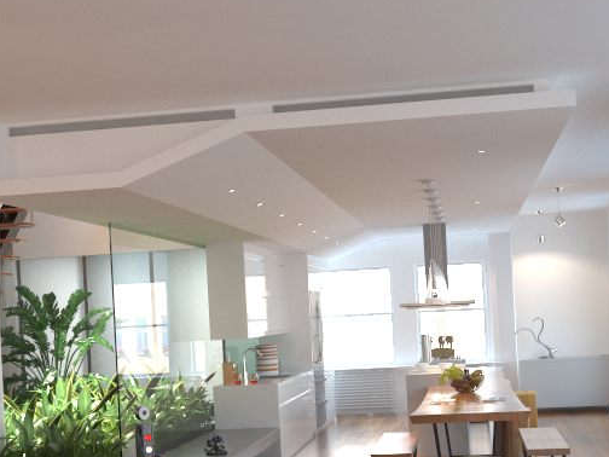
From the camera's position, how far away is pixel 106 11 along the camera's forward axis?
4.25m

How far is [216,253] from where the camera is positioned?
1096cm

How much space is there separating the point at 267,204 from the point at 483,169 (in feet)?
5.73

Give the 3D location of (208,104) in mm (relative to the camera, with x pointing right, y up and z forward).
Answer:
(-544, 697, 6144)

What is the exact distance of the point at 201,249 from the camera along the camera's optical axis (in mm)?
10839

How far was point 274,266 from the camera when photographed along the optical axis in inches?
498

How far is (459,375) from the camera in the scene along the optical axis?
976cm

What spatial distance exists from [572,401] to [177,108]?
969 centimetres

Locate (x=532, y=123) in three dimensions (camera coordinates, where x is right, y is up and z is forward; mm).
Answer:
(1320, 602, 6275)

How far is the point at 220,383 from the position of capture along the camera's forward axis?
36.9 ft

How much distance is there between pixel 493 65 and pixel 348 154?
1702mm

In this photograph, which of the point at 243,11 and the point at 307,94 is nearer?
the point at 243,11

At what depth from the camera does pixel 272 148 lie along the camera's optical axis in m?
6.66

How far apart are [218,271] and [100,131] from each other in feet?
15.6

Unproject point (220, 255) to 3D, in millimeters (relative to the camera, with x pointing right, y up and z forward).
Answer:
(-857, -280, 10955)

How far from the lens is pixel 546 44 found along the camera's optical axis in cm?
515

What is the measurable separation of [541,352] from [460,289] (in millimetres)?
1586

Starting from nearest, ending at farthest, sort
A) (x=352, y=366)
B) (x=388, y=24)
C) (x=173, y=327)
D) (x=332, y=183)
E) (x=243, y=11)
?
(x=243, y=11) < (x=388, y=24) < (x=332, y=183) < (x=173, y=327) < (x=352, y=366)

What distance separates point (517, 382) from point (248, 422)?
572 cm

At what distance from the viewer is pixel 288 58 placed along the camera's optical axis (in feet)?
16.9

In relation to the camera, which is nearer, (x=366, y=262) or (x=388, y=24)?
(x=388, y=24)

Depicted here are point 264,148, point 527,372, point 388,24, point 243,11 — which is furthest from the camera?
point 527,372

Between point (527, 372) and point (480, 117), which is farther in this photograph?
point (527, 372)
